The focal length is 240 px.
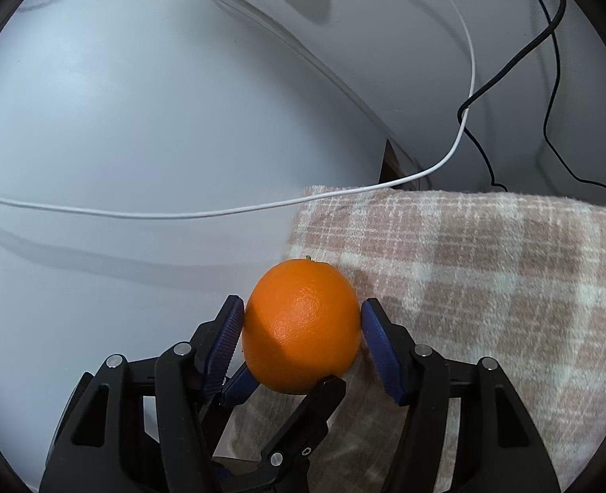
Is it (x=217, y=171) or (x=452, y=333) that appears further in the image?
(x=217, y=171)

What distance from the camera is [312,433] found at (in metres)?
0.082

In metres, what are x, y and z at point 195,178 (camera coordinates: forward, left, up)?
(0.157, 0.076, 0.048)

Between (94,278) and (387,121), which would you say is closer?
(94,278)

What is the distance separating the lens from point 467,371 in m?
0.064

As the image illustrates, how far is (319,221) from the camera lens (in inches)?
7.53

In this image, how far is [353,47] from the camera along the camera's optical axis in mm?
178

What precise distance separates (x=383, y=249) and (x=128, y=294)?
171 millimetres

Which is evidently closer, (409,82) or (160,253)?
(160,253)

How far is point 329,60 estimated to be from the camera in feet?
0.677

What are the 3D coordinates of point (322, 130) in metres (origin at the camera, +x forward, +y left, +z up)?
(0.229, -0.021, 0.118)

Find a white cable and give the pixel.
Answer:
(218, 212)

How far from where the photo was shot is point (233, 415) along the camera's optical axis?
0.201m

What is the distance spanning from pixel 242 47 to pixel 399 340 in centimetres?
24.1

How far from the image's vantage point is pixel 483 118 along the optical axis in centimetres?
19.5

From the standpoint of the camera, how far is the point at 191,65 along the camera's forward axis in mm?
134

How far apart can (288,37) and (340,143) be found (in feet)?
0.435

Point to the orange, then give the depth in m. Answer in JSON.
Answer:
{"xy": [302, 327], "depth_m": 0.100}

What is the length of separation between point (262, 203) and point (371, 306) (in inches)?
4.99
